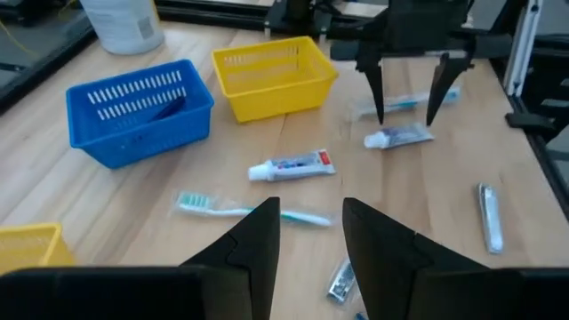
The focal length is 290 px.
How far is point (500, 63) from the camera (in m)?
0.501
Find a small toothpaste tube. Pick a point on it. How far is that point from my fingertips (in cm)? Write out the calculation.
Where the fingertips would meet: pixel (313, 213), depth: about 11.0 cm
Small toothpaste tube: pixel (308, 164), depth: about 33.5 cm
Forward = object depth - fingertip depth = 33.5 - 11.0 = 22.5 cm
Right of the fingertips: about 1.5 cm
Down from the fingertips: about -1.7 cm
Distance = sqrt(forward^2 + right^2 + down^2) = sqrt(22.5^2 + 1.5^2 + (-1.7)^2) = 22.6 cm
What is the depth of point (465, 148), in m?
0.376
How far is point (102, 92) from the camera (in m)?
0.366
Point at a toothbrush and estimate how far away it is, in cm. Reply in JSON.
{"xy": [196, 203], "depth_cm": 30.0}
